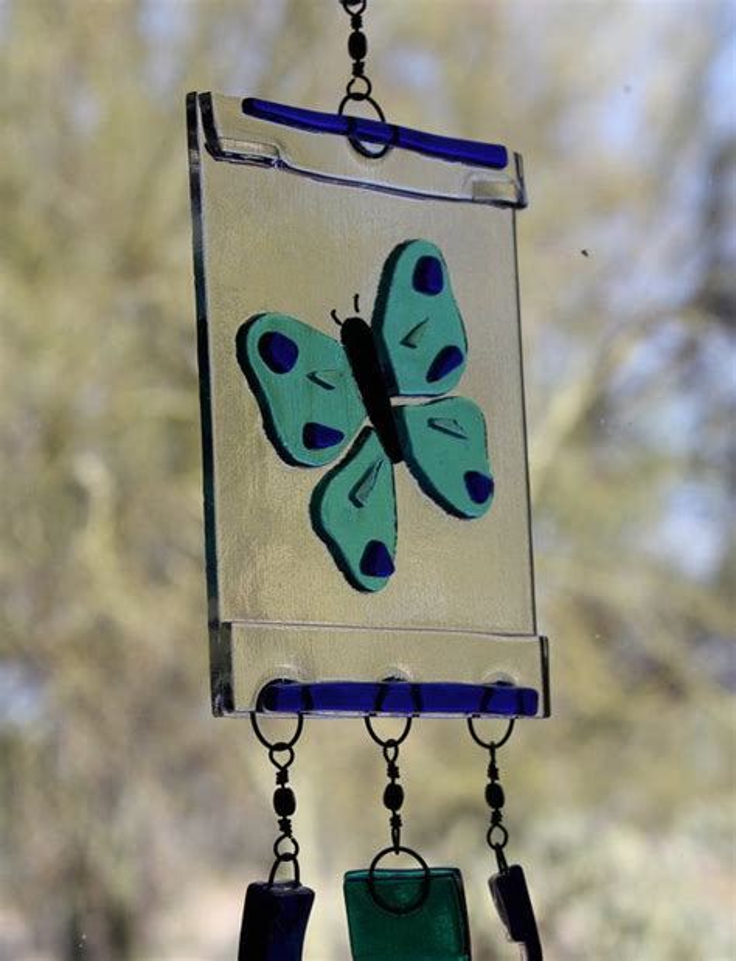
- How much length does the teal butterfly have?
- 10.0 cm
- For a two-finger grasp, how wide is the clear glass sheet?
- 9.4 cm
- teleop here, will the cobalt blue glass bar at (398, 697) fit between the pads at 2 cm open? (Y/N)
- Y
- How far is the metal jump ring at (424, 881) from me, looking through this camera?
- 65.8 cm
